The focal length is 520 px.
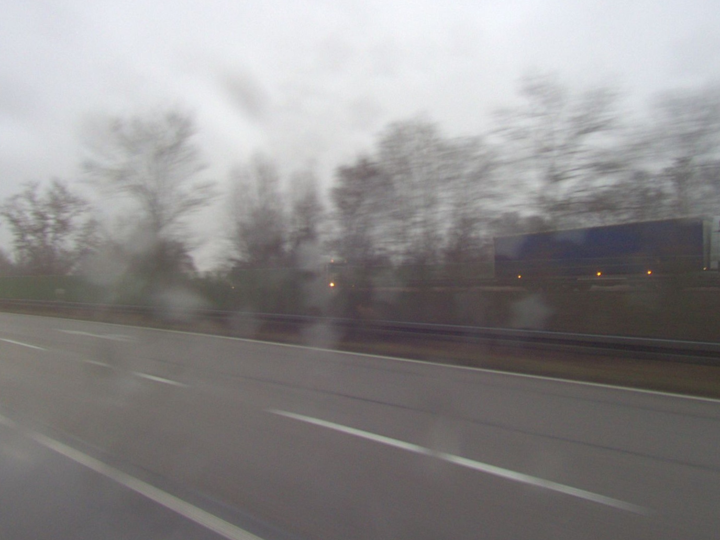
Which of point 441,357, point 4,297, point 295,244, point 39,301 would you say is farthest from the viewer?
point 295,244

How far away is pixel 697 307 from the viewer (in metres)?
19.7

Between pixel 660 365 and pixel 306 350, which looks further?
pixel 306 350

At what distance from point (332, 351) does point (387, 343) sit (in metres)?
1.42

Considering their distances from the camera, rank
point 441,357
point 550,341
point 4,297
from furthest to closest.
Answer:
point 4,297 > point 441,357 > point 550,341

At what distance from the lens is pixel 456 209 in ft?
93.7

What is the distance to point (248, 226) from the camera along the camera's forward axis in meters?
33.1

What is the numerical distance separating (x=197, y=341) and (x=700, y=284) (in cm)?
1776

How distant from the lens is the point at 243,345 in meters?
12.5

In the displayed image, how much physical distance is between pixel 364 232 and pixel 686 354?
936 inches

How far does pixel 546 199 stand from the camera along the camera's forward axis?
22.2 m

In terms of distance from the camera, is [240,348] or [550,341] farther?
[240,348]

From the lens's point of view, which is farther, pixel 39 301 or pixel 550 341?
pixel 39 301

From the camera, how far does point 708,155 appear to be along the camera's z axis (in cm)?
1863

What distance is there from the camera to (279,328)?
14.2m

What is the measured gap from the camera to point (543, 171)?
25.8 meters

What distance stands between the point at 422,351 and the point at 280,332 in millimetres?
5139

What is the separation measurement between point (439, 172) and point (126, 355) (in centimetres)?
2303

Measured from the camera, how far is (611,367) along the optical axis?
27.2 feet

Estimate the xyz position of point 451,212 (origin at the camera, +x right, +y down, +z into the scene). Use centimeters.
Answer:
(518, -314, 2977)

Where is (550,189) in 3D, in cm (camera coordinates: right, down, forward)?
(929, -381, 2571)

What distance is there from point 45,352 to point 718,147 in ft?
71.9

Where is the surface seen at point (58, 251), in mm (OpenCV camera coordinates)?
(-22449, -1363, 38574)
